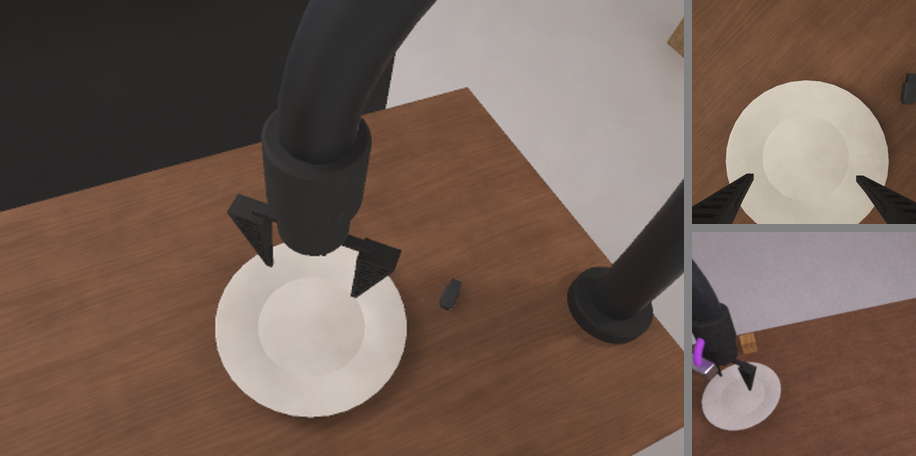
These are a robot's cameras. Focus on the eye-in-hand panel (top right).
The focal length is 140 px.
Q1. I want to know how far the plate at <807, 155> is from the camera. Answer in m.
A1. From the viewpoint of this photo, the plate at <807, 155> is 0.19 meters away.

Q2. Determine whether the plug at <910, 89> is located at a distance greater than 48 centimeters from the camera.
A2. no

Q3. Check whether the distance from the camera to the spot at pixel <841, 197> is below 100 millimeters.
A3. no

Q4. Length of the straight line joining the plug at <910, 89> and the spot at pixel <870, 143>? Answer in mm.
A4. The estimated distance from the spot at pixel <870, 143> to the plug at <910, 89> is 84 millimeters.

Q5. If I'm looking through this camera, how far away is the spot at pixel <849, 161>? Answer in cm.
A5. Measured from the camera, the spot at pixel <849, 161> is 20 centimeters away.

